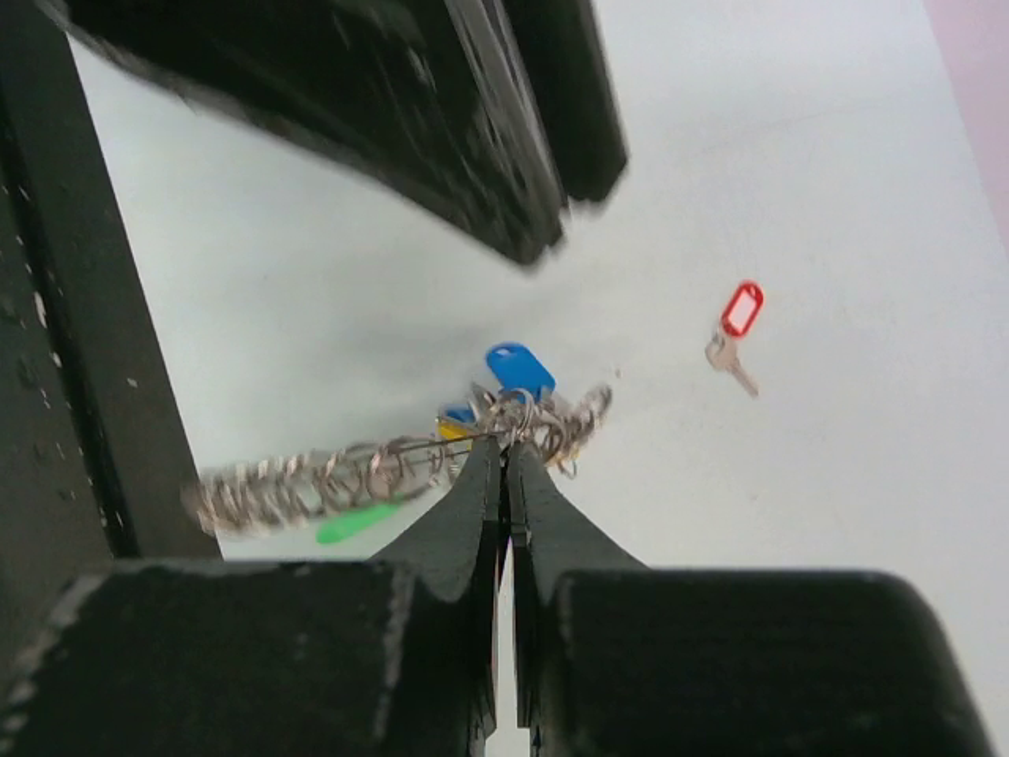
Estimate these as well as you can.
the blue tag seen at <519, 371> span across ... 0.042 metres.
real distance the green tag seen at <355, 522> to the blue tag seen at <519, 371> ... 0.127 metres.
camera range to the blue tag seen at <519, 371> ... 0.371 metres.
